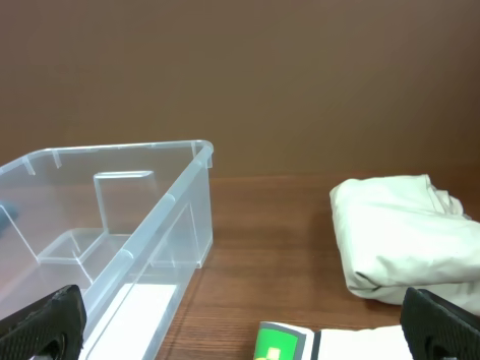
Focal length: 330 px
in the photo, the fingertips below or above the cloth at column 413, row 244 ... Below.
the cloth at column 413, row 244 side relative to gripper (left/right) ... Right.
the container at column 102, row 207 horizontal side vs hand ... Left.
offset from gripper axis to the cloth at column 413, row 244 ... 150 millimeters to the right and 109 millimeters down.
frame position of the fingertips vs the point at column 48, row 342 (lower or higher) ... Higher.
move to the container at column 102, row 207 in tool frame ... 222 millimeters to the left, 165 millimeters down and 352 millimeters forward.
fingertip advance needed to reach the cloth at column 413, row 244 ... 184 millimeters.
